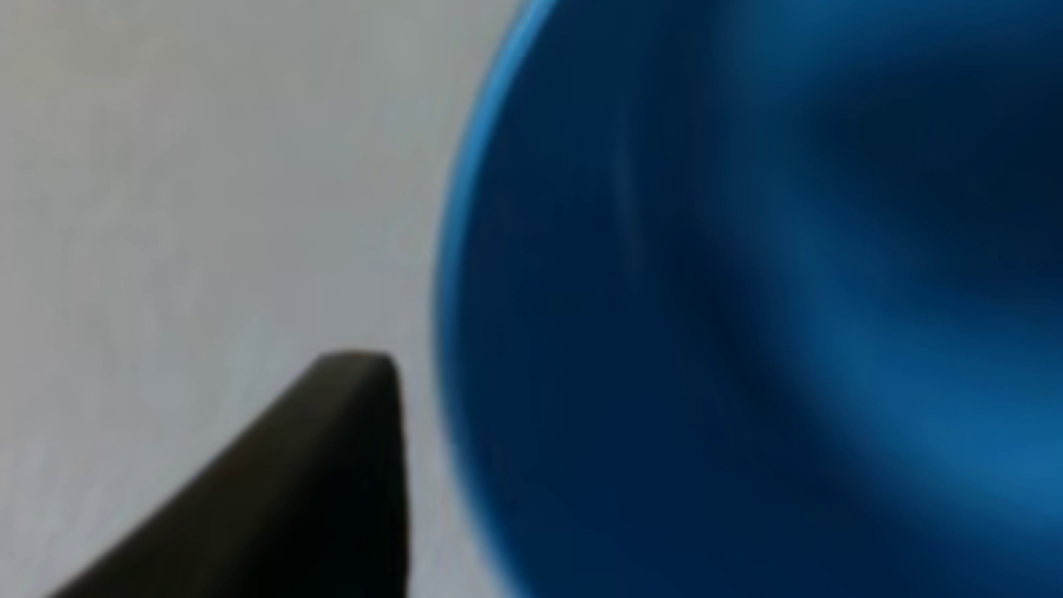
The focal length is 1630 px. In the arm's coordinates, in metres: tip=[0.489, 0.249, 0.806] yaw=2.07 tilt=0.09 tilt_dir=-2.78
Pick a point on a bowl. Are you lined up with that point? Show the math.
Bowl: pixel (1002, 165)
Where the gripper would land: (735, 136)
Error right in the picture ≈ 0.032 m
Error up in the picture ≈ -0.005 m
Picture right, in the arm's axes = (cos(yaw), sin(yaw)) = (cos(2.07), sin(2.07)) = (-0.479, 0.878)
Picture up, in the arm's axes = (-sin(yaw), cos(yaw)) = (-0.878, -0.479)
Move = error right * picture right + error up * picture up = 0.032 * (-0.479, 0.878) + (-0.005) * (-0.878, -0.479) = (-0.011, 0.030) m
Goal = tip + move = (0.489, 0.249) + (-0.011, 0.030) = (0.478, 0.279) m
Distance to move = sqrt((-0.011)^2 + 0.030^2) = 0.032 m
Lined up (within 0.02 m)? 0.032 >= 0.02, so no
